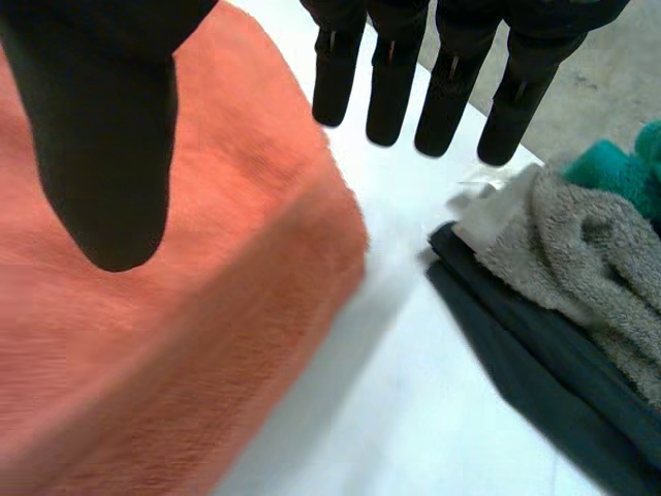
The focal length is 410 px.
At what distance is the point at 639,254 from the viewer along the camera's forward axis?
0.20 metres

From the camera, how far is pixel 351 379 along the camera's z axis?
0.689 ft

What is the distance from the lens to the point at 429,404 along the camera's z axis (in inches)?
8.76

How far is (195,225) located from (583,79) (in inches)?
21.70

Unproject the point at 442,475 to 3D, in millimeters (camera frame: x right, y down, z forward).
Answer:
(57, 115, 200)

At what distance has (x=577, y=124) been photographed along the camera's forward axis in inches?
21.82

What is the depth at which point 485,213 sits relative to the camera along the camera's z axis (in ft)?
0.83

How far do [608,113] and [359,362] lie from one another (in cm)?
52.8

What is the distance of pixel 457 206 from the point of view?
0.38 metres

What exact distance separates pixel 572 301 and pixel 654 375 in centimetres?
5.4

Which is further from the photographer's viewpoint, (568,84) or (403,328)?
(568,84)

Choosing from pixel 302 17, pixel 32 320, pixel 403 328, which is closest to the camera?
pixel 32 320

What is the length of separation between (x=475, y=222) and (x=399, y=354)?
3.65 inches

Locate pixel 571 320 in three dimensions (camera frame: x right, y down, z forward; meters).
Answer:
(0.146, 0.046, 0.241)

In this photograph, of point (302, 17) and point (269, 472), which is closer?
point (269, 472)

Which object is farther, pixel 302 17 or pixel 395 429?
pixel 302 17

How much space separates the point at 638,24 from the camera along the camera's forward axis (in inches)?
18.83

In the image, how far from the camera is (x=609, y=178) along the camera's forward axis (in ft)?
0.70

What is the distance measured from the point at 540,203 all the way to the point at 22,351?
0.853ft

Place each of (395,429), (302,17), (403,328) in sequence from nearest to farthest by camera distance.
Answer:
1. (395,429)
2. (403,328)
3. (302,17)

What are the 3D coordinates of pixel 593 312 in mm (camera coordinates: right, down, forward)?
(151, 39, 229)

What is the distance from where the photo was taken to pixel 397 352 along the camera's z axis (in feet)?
0.77

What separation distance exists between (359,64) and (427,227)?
10.23 inches
